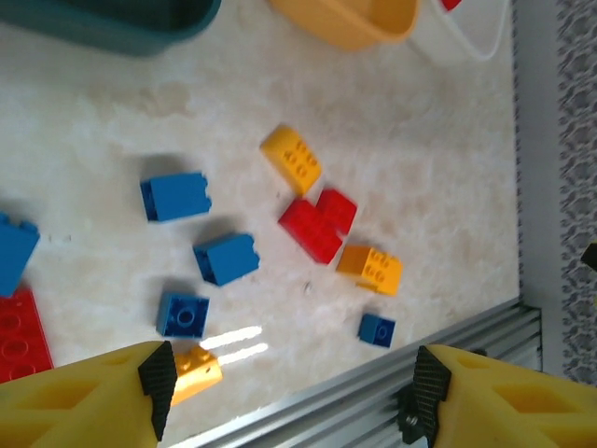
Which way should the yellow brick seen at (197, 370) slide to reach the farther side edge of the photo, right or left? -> right
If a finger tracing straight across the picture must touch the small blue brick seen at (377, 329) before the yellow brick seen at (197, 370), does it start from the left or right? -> right
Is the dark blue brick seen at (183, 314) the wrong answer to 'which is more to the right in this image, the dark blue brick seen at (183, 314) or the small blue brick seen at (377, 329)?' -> yes
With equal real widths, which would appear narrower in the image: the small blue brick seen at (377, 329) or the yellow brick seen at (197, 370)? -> the small blue brick
